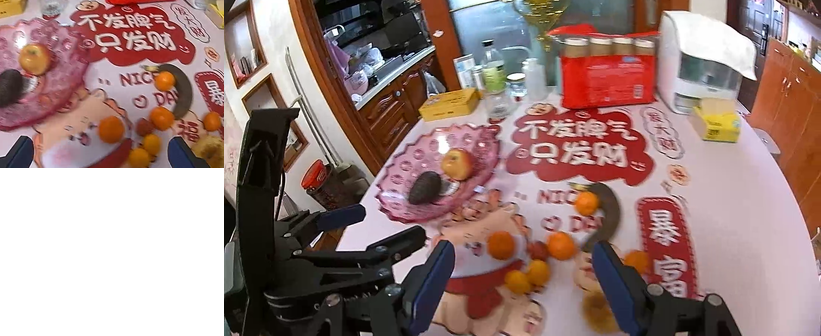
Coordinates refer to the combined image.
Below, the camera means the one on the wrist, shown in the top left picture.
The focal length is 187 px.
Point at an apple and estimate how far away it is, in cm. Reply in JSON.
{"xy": [35, 59], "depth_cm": 34.3}
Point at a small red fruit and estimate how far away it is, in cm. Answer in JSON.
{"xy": [143, 126], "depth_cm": 29.9}
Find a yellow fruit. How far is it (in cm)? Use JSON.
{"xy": [212, 153], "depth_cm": 24.2}
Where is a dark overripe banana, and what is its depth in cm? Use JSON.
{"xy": [183, 92], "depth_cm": 34.1}
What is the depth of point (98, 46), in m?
0.443
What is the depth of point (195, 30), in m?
0.513
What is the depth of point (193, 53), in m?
0.447
